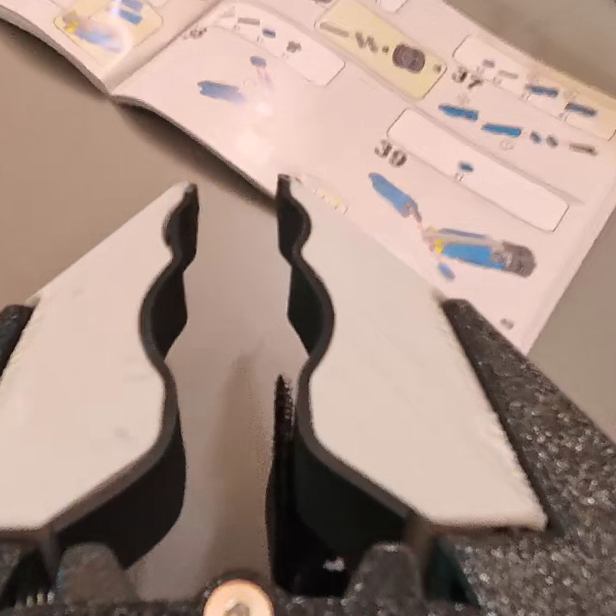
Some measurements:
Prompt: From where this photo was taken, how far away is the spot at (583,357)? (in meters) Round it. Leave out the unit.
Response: 0.20

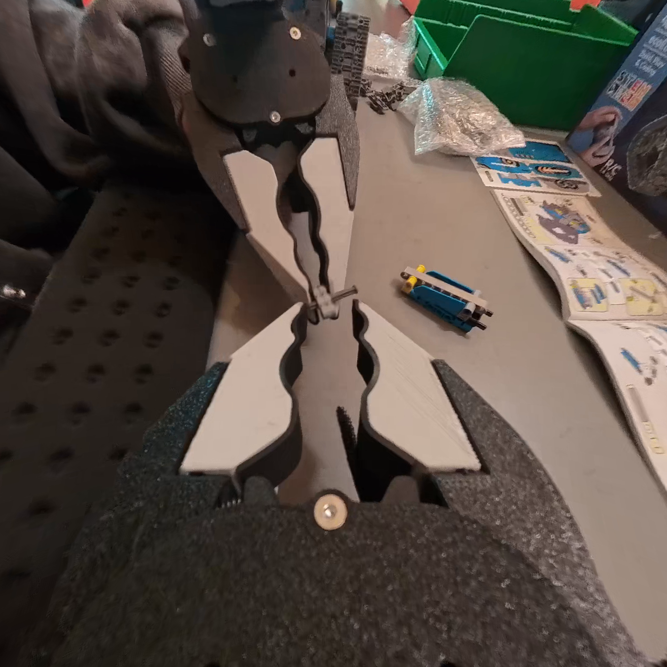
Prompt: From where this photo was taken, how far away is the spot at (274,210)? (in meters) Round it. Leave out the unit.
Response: 0.15

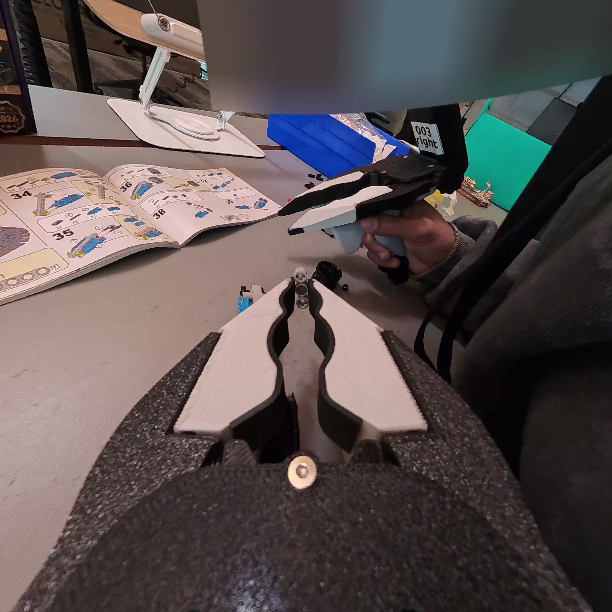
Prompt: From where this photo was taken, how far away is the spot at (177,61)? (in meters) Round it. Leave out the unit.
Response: 2.51

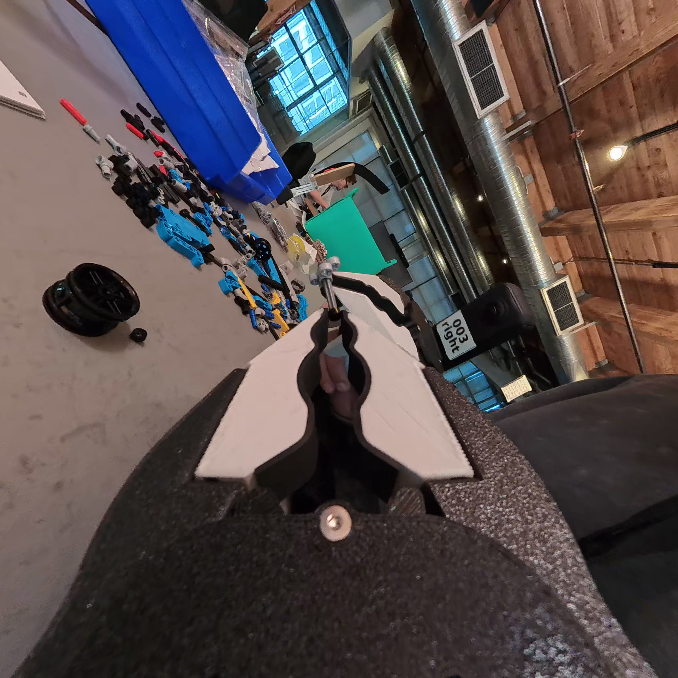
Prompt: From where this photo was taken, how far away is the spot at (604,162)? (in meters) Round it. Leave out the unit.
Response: 2.85

